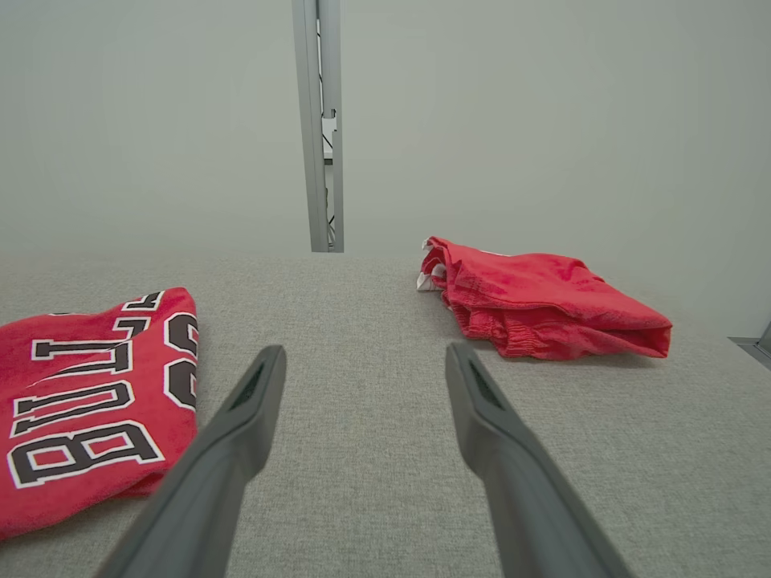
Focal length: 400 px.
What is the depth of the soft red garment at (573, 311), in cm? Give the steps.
True size ≈ 16.5 cm
Edge pixels: (443, 293), (671, 326)
Size in the image = √((671 − 443)² + (326 − 293)²) = 230 px
Depth = focal length × true size / size in the image = 400 × 16.5 / 230 = 28.7 cm
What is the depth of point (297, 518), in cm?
19.5
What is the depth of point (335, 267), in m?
0.451
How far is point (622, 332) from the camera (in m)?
0.289
